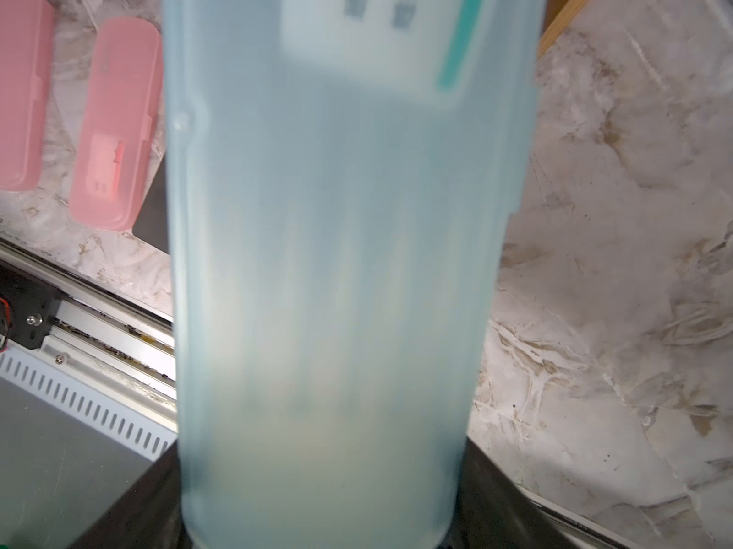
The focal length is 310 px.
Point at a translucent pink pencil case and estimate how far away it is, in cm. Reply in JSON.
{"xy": [106, 201], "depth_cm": 33.6}
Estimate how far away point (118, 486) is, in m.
0.345
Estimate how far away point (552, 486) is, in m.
0.299
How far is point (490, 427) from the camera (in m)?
0.306
